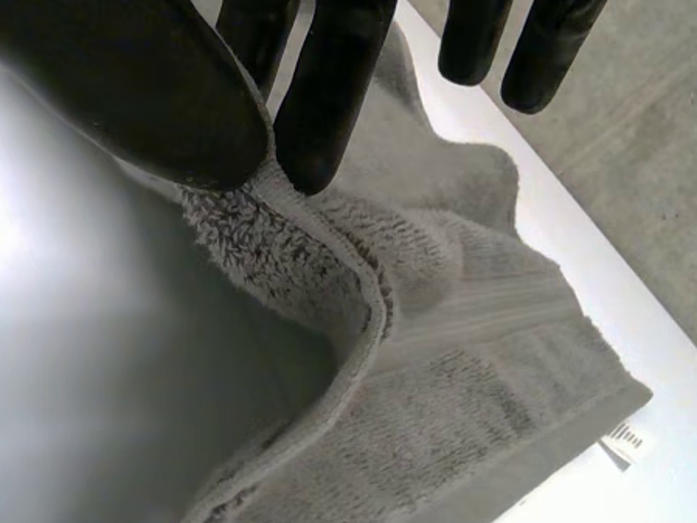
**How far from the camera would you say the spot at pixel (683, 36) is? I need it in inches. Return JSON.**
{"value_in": 25.1}

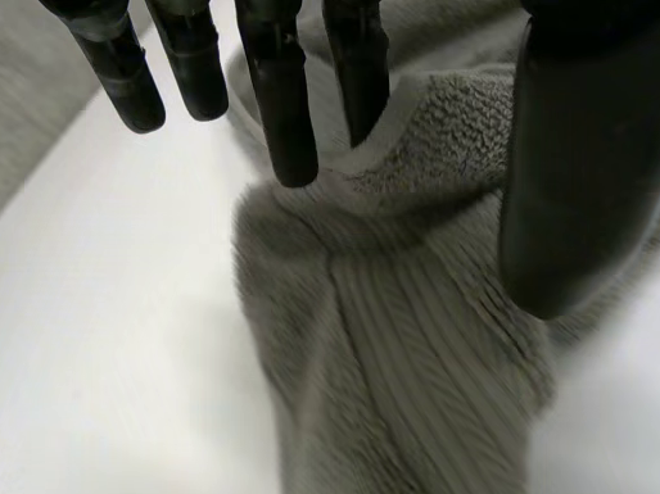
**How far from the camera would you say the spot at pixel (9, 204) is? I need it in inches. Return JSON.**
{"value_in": 24.4}

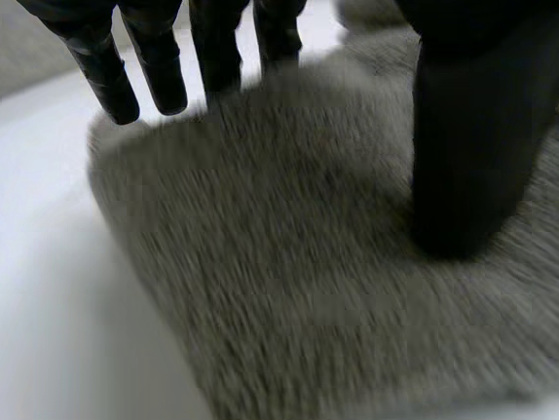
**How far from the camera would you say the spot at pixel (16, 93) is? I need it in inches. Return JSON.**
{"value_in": 21.7}

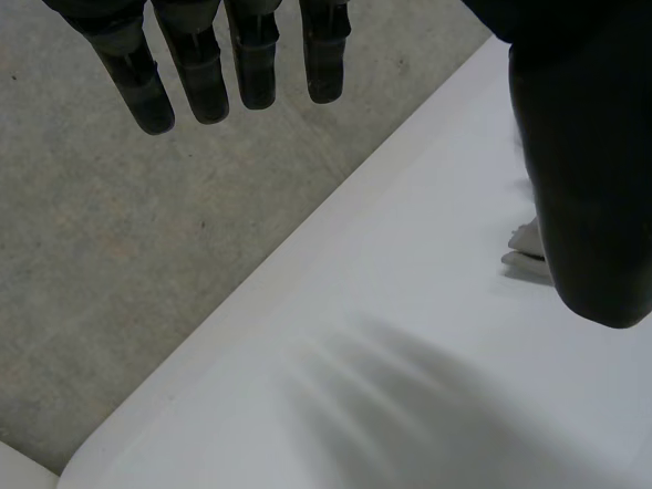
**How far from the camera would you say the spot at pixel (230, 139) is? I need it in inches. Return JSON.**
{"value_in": 24.6}

